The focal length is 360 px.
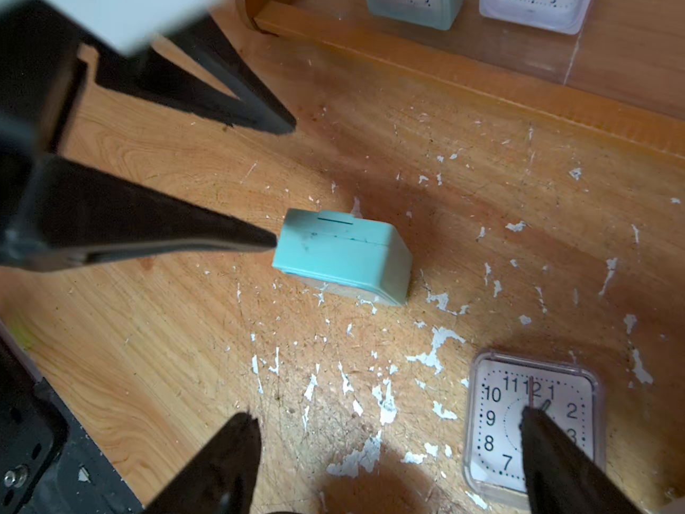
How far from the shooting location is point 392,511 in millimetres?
206

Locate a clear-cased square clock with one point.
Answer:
[491, 414]

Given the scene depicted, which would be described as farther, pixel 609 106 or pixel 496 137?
pixel 496 137

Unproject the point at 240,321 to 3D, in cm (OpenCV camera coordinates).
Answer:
(-6.8, 4.0, 26.2)

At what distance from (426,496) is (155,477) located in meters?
0.184

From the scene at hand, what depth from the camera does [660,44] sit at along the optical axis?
0.590ft

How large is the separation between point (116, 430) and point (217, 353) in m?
0.094

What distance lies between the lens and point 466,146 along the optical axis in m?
0.218

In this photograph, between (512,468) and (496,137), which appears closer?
(512,468)

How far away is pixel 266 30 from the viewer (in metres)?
0.277

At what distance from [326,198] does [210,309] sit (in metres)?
0.112

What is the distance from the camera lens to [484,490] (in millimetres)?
169

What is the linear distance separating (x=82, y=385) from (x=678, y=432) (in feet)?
1.268

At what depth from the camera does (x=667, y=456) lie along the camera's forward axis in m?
0.160

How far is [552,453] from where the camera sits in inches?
3.02

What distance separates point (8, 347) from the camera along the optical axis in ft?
1.138

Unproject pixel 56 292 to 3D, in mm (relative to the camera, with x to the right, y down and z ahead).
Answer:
(-235, 26, 334)

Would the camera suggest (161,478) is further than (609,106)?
Yes
